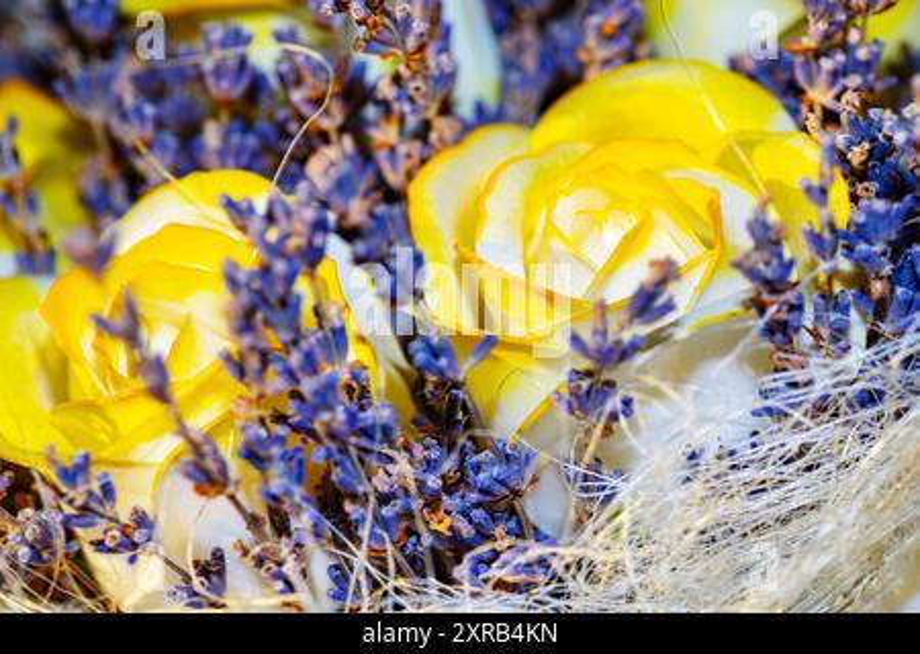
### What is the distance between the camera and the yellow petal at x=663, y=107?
30.6 centimeters

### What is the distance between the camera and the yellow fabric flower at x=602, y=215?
28.7 centimeters

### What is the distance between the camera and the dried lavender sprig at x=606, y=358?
27.1 centimeters

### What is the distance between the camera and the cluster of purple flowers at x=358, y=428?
27.8 centimeters

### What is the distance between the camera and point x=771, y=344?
28.5 centimeters

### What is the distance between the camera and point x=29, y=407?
29.6 centimeters

